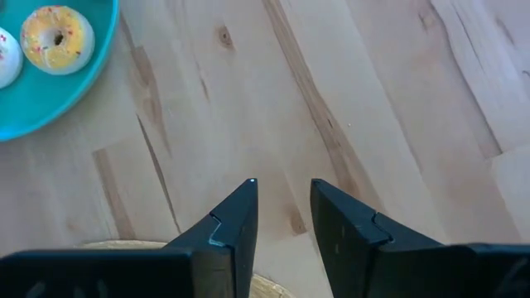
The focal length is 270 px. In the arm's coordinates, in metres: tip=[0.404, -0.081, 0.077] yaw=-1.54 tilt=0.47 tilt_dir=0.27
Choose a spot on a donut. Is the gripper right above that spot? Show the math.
Donut: pixel (58, 32)
Spot straight below the gripper: (291, 186)
Gap right in the picture: about -0.162 m
Gap up in the picture: about 0.107 m
Picture right, in the arm's axes = (cos(yaw), sin(yaw)) = (cos(-1.54), sin(-1.54)) = (0.031, -1.000)
Picture up, in the arm's axes = (-sin(yaw), cos(yaw)) = (1.000, 0.031)
Move = gap right * picture right + gap up * picture up = -0.162 * (0.031, -1.000) + 0.107 * (1.000, 0.031) = (0.102, 0.165) m
New position = tip + move = (0.404, -0.081) + (0.102, 0.165) = (0.506, 0.084) m
Distance to move = sqrt(0.102^2 + 0.165^2) = 0.194 m
Lined up (within 0.02 m)? 0.194 >= 0.02, so no
